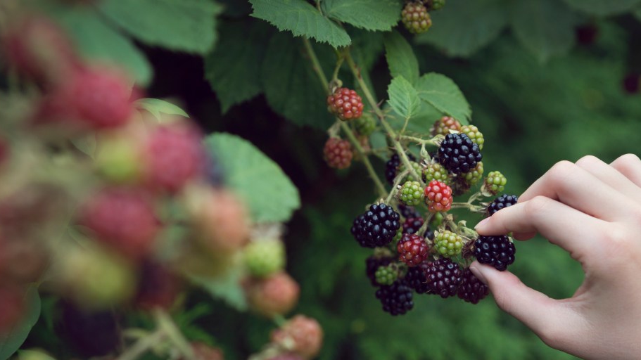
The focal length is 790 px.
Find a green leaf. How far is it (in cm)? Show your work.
Pixel: (255, 178)
Edges: (213, 133), (290, 216)
Span in pixels = √((290 − 213)² + (216 − 133)²) = 113 px
True span ≈ 3.5 cm
Distance from the camera = focal length × true span ÷ span in pixels = 790 × 3.5 ÷ 113 = 24.5 cm
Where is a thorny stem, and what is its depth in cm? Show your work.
Pixel: (341, 123)
Edges: (304, 37), (383, 195)
Span in pixels = √((383 − 304)² + (195 − 37)²) = 177 px
True span ≈ 8.0 cm
Distance from the camera = focal length × true span ÷ span in pixels = 790 × 8.0 ÷ 177 = 35.7 cm
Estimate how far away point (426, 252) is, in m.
0.325
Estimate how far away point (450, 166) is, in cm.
31.9
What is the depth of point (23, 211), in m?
0.190
